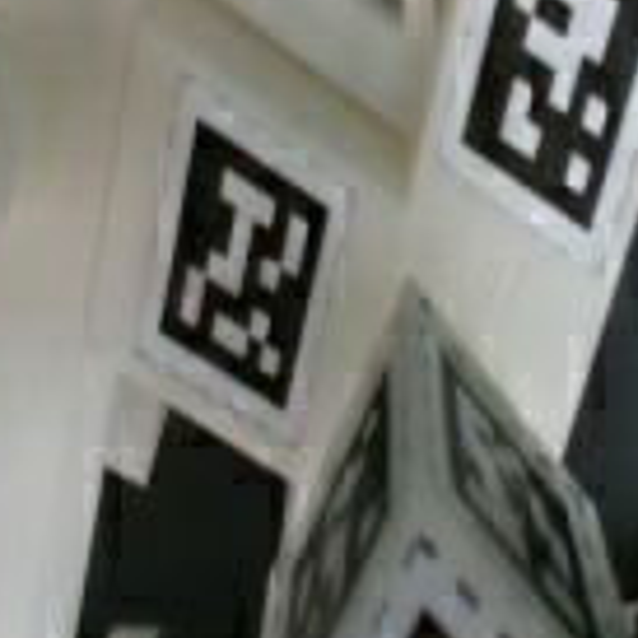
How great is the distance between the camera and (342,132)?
0.111m

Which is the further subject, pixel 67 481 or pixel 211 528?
pixel 211 528

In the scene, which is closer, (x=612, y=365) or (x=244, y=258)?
(x=244, y=258)

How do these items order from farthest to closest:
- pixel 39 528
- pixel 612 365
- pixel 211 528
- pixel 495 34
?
pixel 211 528 > pixel 612 365 > pixel 39 528 > pixel 495 34

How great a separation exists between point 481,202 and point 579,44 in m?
0.019

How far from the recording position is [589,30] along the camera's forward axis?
101 millimetres

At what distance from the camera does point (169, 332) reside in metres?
0.117

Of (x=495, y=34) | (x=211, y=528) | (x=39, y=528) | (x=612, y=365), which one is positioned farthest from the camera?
(x=211, y=528)

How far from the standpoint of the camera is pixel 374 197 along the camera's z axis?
110 mm

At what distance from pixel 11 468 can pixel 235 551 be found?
0.391 ft

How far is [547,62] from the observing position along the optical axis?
0.336 feet

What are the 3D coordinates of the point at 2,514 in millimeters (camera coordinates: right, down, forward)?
(-51, 18, 126)

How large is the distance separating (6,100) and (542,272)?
7.7 centimetres

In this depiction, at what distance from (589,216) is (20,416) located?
90 mm

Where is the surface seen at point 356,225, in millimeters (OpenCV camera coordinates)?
(6, -8, 111)

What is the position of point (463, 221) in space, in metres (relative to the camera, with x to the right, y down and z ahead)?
(0.022, -0.008, 0.109)

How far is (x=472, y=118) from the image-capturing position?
0.346 ft

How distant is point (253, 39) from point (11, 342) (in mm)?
46

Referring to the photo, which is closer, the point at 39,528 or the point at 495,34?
the point at 495,34

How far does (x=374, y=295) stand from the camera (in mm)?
113

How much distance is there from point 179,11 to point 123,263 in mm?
23

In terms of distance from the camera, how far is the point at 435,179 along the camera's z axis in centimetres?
10.8

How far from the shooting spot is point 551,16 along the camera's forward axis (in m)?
0.101
